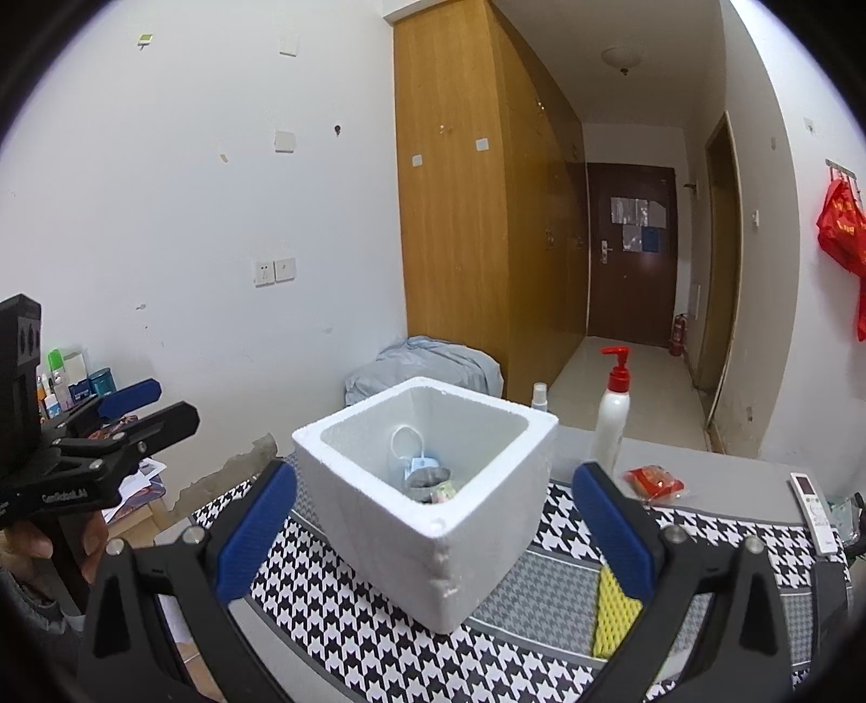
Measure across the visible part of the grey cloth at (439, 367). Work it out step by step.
Physical span ≈ 66.7 cm
Edge pixels: (354, 372), (498, 364)
Apparent span = √((498 − 354)² + (372 − 364)²) = 144 px
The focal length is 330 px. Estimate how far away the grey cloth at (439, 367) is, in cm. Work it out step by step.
Distance = focal length × physical span / apparent span = 330 × 66.7 / 144 = 152.9 cm
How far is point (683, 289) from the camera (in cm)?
279.1
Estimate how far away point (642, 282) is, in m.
3.065
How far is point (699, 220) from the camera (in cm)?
211.7
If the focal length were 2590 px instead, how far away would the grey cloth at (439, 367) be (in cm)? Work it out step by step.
Distance = focal length × physical span / apparent span = 2590 × 66.7 / 144 = 1199.7 cm
